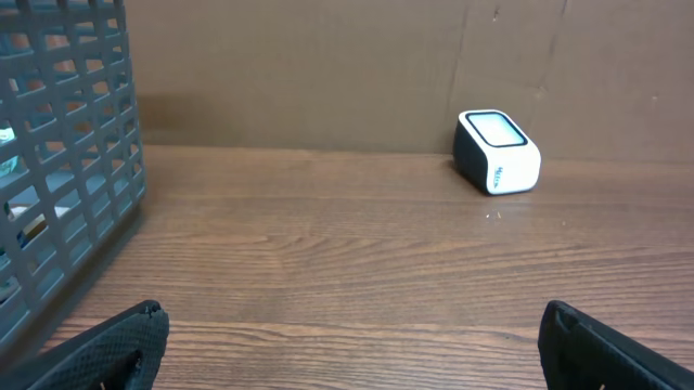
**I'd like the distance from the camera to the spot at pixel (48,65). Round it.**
10 inches

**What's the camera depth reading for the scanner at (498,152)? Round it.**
19 inches

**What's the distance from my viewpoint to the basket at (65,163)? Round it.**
11 inches

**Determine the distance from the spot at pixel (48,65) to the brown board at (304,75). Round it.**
14 inches

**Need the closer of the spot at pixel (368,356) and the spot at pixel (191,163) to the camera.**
the spot at pixel (368,356)

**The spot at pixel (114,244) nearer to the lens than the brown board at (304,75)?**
yes

